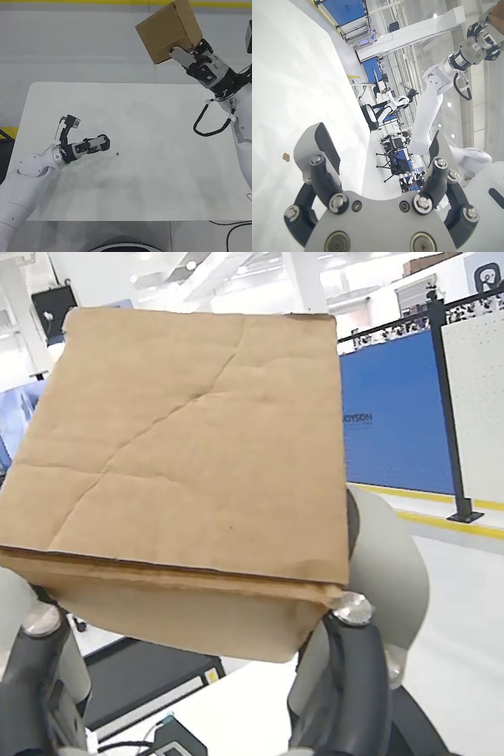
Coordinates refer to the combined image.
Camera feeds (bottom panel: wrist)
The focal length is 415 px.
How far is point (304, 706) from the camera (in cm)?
9.1
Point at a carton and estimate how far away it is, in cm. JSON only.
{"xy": [188, 455], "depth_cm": 9.8}
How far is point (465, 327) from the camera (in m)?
1.557
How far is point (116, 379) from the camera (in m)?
0.110
